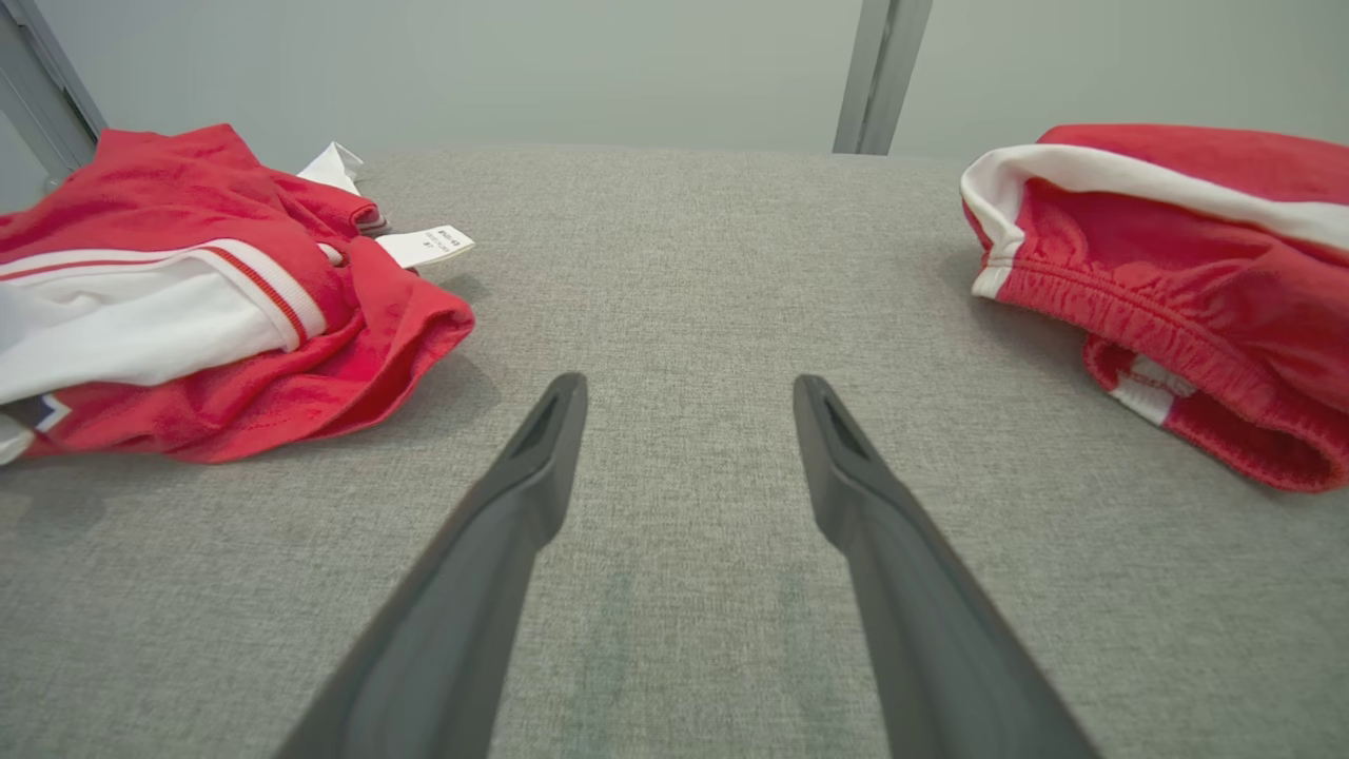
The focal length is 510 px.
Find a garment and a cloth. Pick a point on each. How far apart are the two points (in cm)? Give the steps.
Garment: at (222, 333), depth ≈ 16.5 cm
Cloth: at (1164, 230), depth ≈ 17.2 cm
Gap in the image plane ≈ 32.4 cm
Depth gap = 17.2 - 16.5 = 0.7 cm
Total distance = √(gap in the image plane² + depth gap²) = √(32.4² + 0.7²) = 32.4 cm
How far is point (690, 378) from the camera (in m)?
0.197
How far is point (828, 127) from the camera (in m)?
0.654
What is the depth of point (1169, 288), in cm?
16.6
